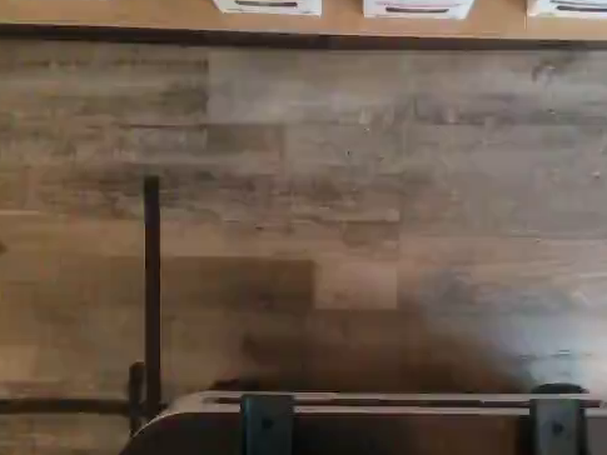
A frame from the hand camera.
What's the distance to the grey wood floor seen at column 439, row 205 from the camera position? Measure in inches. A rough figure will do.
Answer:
Close to 37 inches.
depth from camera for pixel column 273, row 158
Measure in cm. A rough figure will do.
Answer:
That's 97 centimetres.
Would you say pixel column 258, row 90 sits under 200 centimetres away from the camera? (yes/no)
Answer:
yes
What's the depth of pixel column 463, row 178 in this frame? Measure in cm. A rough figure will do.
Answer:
Pixel column 463, row 178 sits about 95 centimetres away.
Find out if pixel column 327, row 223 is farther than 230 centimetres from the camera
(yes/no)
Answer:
no
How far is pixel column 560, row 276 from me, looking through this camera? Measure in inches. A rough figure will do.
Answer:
Its depth is about 37 inches.
